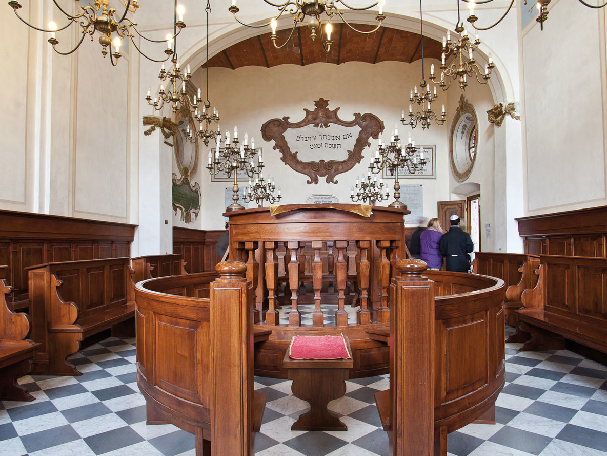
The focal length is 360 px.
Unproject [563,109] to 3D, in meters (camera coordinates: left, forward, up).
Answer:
(-4.13, 5.79, 1.87)

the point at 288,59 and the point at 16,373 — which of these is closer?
the point at 16,373

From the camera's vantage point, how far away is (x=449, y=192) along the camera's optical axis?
35.6 feet

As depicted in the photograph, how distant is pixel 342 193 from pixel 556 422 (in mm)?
9180

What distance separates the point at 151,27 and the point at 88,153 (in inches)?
137

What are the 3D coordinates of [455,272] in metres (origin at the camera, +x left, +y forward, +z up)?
(-1.16, 2.72, -0.34)

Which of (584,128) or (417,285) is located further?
(584,128)

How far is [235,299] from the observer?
1354 millimetres

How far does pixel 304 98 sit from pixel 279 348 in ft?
33.1

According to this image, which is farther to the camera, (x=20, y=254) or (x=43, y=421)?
(x=20, y=254)

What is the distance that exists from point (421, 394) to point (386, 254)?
2015 mm

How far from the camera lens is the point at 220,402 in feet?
4.46

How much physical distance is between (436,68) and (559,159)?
556cm

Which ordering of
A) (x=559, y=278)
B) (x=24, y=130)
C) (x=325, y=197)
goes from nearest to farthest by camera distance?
1. (x=559, y=278)
2. (x=24, y=130)
3. (x=325, y=197)

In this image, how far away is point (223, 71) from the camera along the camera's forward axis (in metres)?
11.8

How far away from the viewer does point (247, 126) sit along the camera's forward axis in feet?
38.2

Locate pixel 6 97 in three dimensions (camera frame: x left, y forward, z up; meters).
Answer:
(3.63, 4.46, 1.58)

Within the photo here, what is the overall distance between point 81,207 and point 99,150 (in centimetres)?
114

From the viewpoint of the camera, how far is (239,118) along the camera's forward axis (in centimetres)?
1171

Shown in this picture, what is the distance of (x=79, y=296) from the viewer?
3832 millimetres

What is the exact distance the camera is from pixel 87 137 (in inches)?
233

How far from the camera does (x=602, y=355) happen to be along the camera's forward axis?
11.6 feet

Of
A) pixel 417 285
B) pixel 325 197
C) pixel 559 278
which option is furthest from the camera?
pixel 325 197
